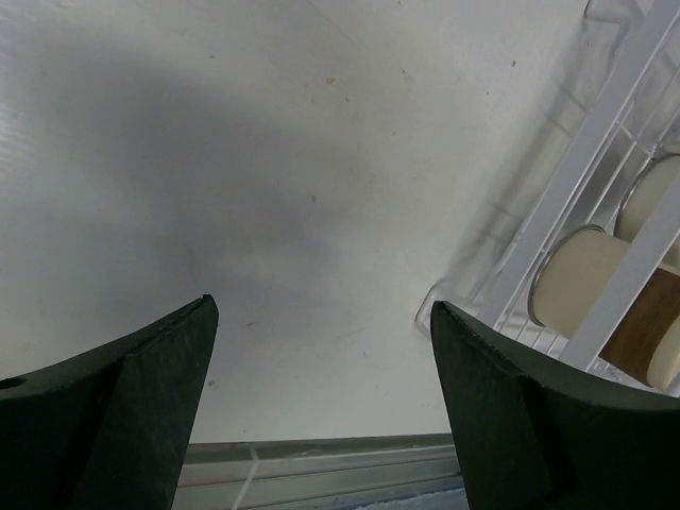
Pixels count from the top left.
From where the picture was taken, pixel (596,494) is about 5.8cm away.
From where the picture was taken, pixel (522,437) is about 7.5cm away.
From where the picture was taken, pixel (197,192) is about 18.3cm away.
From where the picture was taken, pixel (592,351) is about 20.1cm away.
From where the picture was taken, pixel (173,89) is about 16.1cm away.
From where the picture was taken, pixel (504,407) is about 8.3cm away.
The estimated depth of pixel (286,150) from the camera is 19.5cm.
